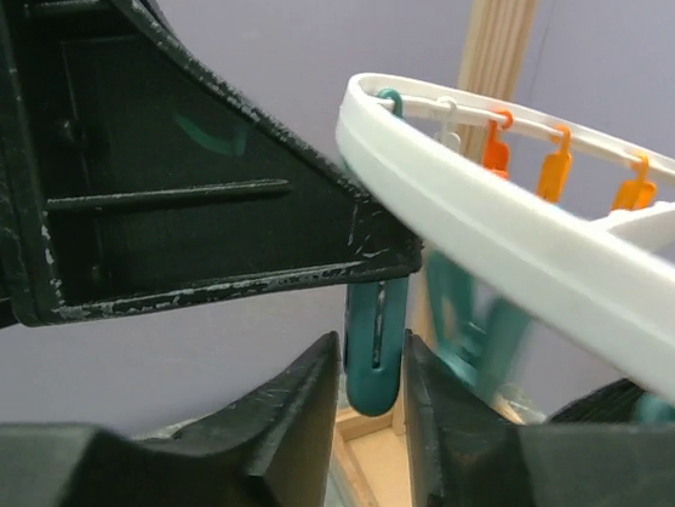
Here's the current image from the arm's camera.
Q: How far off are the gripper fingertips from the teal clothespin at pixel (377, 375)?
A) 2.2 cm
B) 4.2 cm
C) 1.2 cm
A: A
